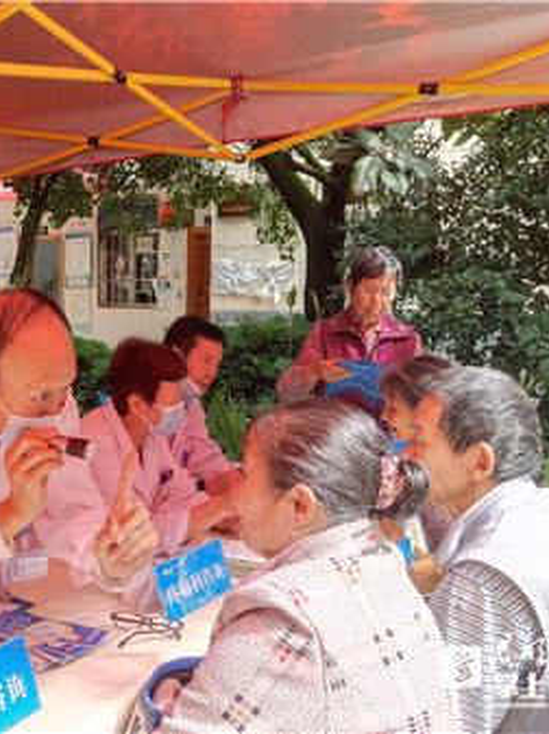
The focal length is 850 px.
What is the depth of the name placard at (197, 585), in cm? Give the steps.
Endpoints: (158, 597), (228, 565)
True size: about 14.4 cm
Size in pixels = sqrt((228 - 158)^2 + (597 - 565)^2) = 77 px
Distance from the camera = focal length * true size / size in pixels = 850 * 14.4 / 77 = 159.0 cm
